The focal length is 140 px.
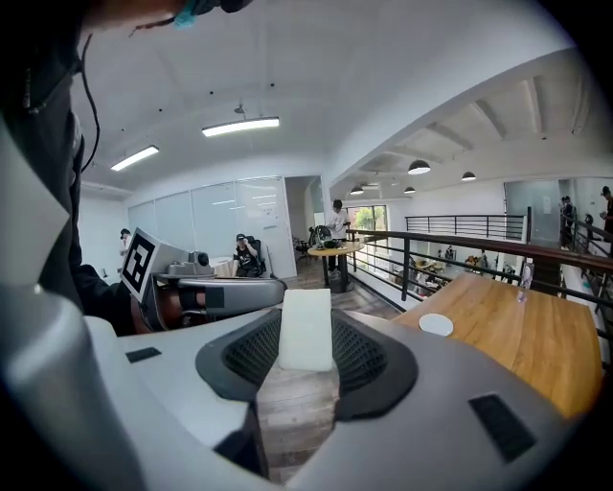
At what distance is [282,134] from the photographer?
9.663 ft

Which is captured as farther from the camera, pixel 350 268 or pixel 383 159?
pixel 383 159

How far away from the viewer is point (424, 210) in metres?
6.225

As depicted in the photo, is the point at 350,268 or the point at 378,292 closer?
the point at 378,292

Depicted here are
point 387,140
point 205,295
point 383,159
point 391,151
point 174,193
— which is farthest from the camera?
point 383,159

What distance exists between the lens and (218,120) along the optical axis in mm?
2158

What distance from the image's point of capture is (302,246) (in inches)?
188.57

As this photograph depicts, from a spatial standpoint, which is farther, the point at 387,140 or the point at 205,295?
the point at 387,140

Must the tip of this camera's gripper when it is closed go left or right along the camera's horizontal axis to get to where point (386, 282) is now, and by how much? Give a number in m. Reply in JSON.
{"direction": "right", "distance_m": 1.208}

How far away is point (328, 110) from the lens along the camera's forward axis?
7.812ft

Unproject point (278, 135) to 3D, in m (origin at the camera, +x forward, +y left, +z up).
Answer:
(2.947, 0.684, 2.479)

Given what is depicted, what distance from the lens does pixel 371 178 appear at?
235.71 inches

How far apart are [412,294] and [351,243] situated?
1.402 metres

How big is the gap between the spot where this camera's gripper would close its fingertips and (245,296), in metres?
0.050

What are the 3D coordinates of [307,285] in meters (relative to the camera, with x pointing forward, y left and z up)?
(2.851, -0.013, -0.895)

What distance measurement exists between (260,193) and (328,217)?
5.322ft

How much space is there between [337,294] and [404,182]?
259.23 inches

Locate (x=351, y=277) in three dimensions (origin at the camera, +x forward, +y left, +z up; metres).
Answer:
(2.875, -0.924, -0.758)

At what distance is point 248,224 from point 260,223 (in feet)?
0.854

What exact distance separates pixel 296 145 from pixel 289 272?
10.083ft

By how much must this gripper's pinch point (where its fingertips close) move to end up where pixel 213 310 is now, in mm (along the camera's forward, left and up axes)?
(3, 78, -9)

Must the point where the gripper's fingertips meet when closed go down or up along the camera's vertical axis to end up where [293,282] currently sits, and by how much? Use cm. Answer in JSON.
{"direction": "down", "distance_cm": 85.1}

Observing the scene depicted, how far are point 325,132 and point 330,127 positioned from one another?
0.954 feet

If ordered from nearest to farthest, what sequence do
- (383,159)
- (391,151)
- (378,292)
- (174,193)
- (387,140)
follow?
(387,140) → (378,292) → (174,193) → (391,151) → (383,159)

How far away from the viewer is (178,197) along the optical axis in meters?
2.690

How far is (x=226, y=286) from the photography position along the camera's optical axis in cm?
11.8

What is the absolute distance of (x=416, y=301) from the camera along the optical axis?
155.1 cm
